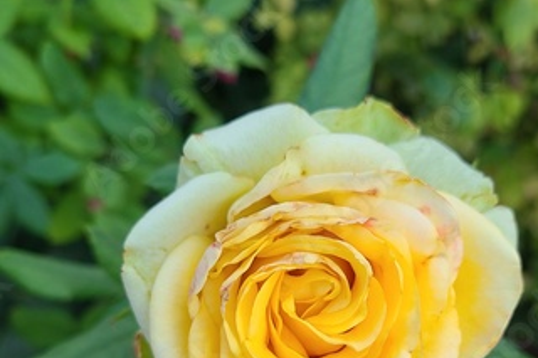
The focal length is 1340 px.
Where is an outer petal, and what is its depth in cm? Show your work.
Position in the image: (483, 283)
Edge pixels: (483, 215), (483, 357)
Span in pixels = 357 − 215 = 142 px
True span ≈ 3.7 cm
Distance from the camera = focal length × true span / span in pixels = 1340 × 3.7 / 142 = 34.9 cm
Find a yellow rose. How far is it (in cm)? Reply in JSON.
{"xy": [318, 291], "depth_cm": 33.7}
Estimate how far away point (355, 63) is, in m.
0.46
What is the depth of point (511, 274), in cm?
34.4
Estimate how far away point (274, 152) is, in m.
0.35
